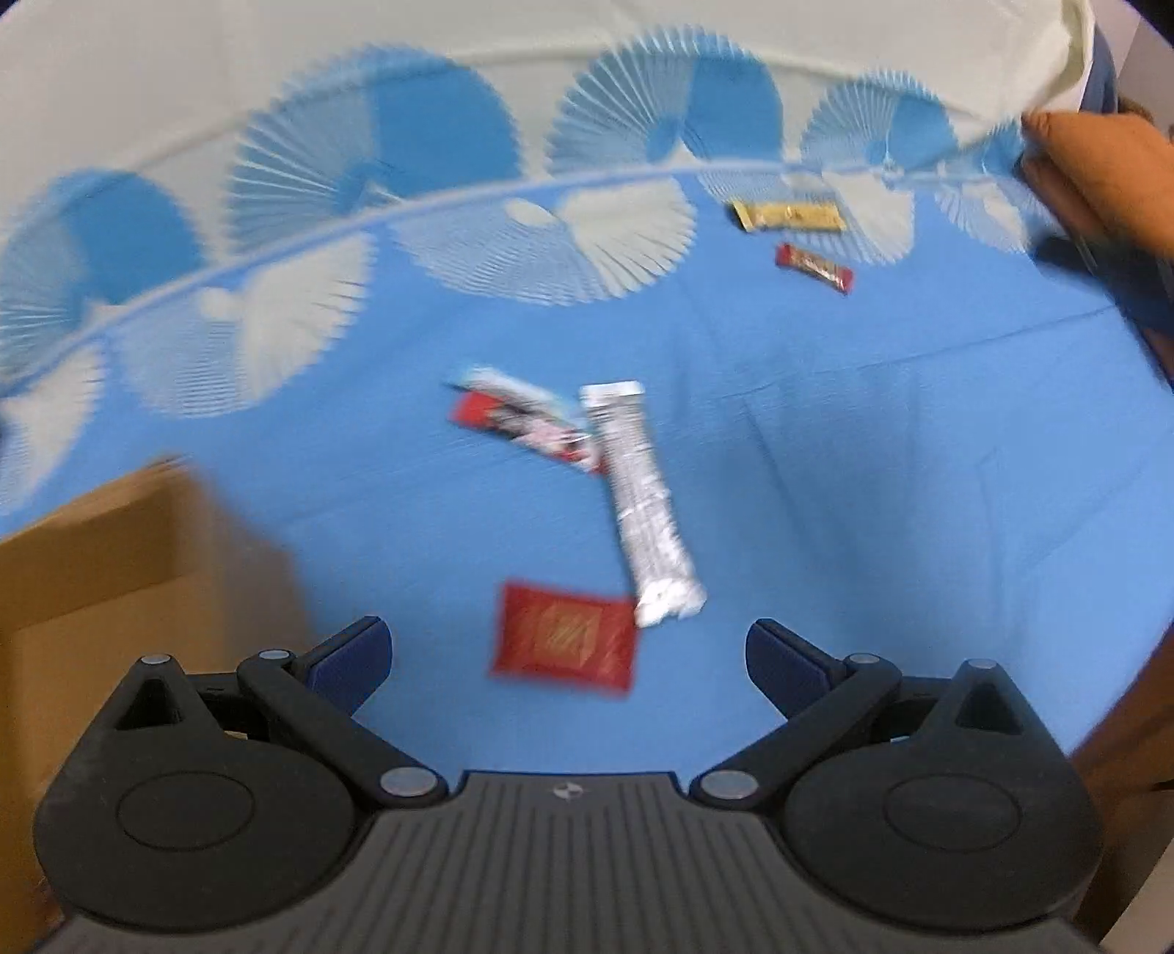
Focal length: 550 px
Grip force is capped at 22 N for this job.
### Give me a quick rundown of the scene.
A table is covered with a blue and white cloth with a fan-like circular pattern, and several small wrapped items are scattered on it. An open container sits on the left, and a black two-finger gripper is in the foreground. Part of the view is blurred.

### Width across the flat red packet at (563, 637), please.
5.0 cm.

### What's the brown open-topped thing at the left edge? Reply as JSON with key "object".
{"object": "cardboard box"}

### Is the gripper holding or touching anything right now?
No, the jaws are open with nothing between them.

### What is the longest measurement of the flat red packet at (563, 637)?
7.7 cm.

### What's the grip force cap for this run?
The grip force is capped at 22 N.

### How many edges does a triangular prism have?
A triangular prism has nine edges.

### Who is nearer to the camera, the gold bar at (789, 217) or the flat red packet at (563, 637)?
The flat red packet.

